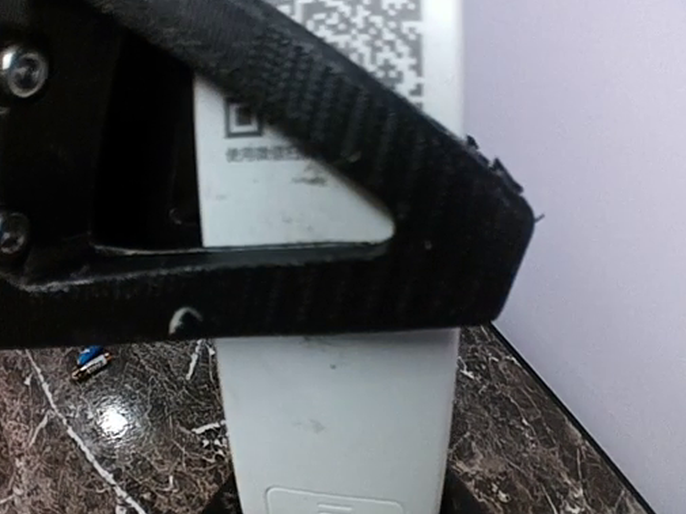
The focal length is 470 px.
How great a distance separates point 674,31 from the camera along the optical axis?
0.364 meters

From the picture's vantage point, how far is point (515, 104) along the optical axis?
0.533m

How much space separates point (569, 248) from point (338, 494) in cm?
53.7

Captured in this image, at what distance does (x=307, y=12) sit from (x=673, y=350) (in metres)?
0.580

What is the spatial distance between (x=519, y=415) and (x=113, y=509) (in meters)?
0.458

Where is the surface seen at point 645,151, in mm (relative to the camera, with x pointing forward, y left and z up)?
(429, -333, 115)

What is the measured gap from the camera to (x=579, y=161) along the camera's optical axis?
1.613 feet

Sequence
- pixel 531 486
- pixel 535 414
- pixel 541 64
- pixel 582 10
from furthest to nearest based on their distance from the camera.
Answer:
pixel 535 414
pixel 541 64
pixel 582 10
pixel 531 486

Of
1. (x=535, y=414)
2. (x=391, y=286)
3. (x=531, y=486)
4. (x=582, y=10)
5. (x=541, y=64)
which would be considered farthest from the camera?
(x=535, y=414)

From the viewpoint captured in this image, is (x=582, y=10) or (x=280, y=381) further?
(x=582, y=10)

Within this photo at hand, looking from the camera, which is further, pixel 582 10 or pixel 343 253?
pixel 582 10

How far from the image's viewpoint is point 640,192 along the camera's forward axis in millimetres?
445

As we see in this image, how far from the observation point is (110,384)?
388 mm

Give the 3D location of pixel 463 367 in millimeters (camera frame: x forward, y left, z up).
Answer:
(549, -149, -136)

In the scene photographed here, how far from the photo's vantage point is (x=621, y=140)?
44.7 cm

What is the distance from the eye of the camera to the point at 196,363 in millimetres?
436

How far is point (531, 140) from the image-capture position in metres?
0.531

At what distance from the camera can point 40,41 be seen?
40mm

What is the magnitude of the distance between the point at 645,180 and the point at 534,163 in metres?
0.143

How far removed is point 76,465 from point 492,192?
41.1 centimetres

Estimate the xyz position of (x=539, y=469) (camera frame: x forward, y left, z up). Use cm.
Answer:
(47.5, -23.1, -24.9)

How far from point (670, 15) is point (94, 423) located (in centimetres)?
69.4

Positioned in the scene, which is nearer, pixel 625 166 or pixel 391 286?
pixel 391 286
